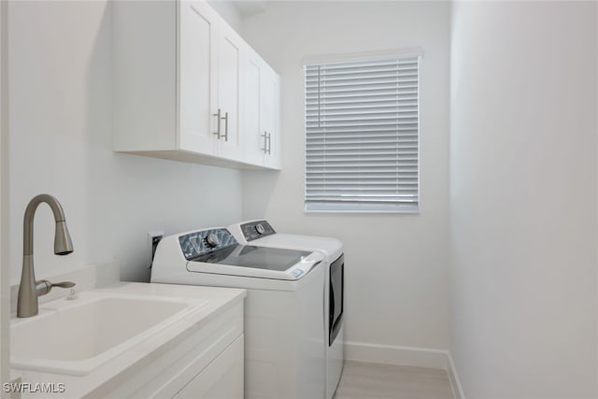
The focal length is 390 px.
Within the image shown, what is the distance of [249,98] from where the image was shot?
234 cm

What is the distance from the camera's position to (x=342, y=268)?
2566 mm

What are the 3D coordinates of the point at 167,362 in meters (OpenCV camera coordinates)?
(-0.36, 0.44, 1.06)

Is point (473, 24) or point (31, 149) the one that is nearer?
point (31, 149)

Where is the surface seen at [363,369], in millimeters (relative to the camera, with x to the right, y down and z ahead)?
(452, 1185, 2713)

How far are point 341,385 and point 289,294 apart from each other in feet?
4.04

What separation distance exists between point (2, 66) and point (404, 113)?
8.75 ft

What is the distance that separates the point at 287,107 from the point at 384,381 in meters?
2.04

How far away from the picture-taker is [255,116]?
244cm

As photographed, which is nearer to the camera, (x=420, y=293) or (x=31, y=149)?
(x=31, y=149)

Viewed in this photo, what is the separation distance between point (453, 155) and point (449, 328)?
118 cm

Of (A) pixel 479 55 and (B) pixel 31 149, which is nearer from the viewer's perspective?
(B) pixel 31 149

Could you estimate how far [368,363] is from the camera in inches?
110

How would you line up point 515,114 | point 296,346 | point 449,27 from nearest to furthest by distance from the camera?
point 515,114 < point 296,346 < point 449,27

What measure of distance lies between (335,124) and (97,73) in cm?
172

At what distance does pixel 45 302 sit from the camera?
1.35m

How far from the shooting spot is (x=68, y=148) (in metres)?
1.47

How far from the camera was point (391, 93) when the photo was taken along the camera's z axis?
111 inches

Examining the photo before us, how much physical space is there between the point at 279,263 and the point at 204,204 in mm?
911

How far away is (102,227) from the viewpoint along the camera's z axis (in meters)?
1.65

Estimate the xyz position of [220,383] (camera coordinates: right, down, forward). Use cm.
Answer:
(-28, 66, 140)

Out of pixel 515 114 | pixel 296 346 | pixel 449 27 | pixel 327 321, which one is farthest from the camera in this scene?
pixel 449 27

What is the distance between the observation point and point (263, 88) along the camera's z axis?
2.58 m
